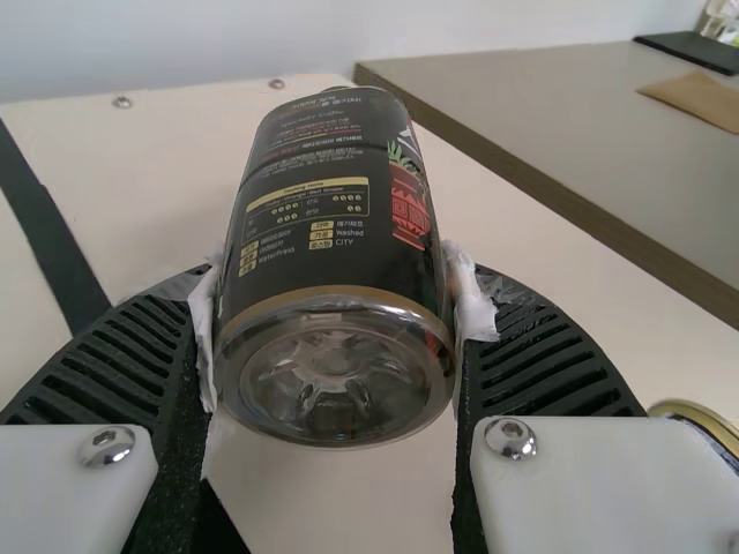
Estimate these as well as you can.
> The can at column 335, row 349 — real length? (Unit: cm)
10 centimetres.
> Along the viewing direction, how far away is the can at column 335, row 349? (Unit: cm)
10 centimetres.
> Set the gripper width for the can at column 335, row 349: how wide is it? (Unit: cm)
5 centimetres.
